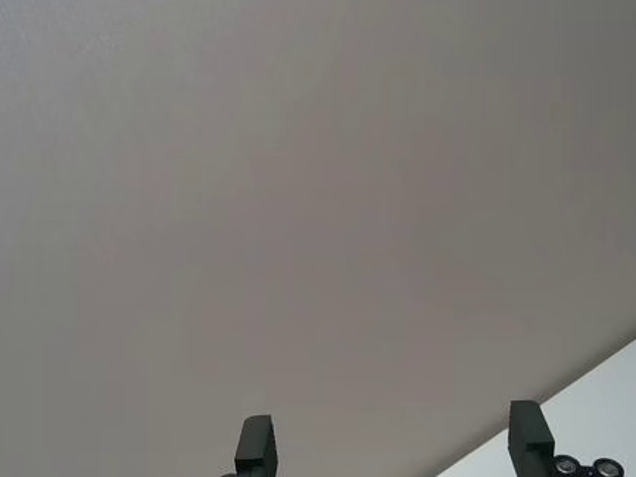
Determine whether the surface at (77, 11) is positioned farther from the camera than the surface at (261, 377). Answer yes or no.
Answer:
No.
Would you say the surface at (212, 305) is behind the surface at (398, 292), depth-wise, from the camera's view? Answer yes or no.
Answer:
No.
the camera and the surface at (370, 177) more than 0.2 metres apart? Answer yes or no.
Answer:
Yes.
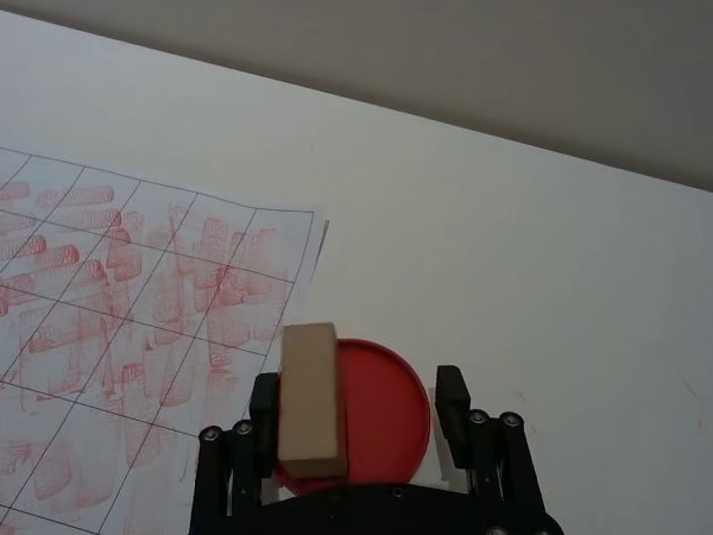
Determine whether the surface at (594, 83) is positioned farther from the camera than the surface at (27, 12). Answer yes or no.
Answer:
No.
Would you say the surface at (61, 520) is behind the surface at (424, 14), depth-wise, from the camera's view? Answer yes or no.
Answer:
No.
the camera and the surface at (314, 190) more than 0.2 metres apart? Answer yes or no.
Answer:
Yes.
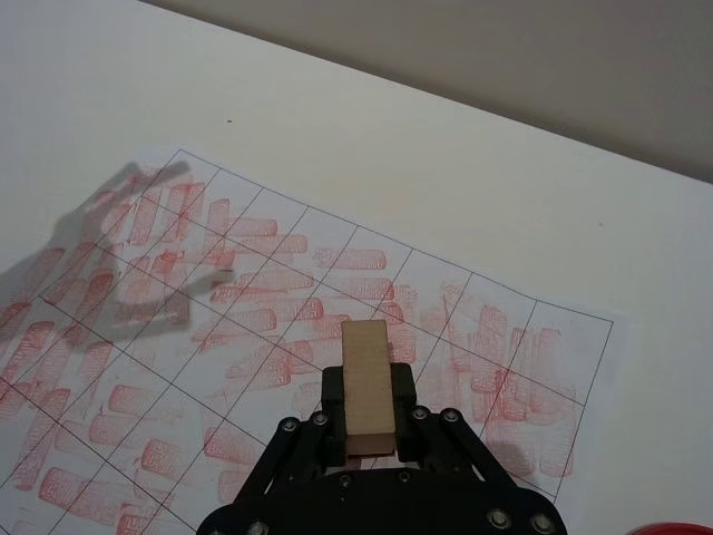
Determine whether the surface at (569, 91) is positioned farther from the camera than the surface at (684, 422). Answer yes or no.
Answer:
Yes.
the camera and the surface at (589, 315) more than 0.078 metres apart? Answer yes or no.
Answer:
Yes.
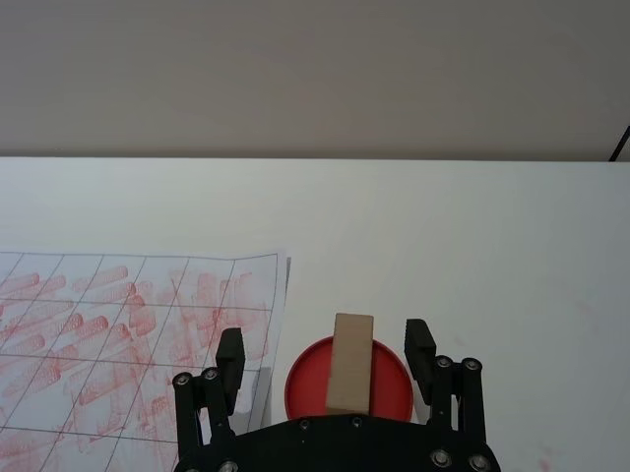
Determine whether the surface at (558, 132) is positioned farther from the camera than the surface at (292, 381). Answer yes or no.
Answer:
Yes.
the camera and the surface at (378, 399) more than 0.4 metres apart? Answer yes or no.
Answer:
No.
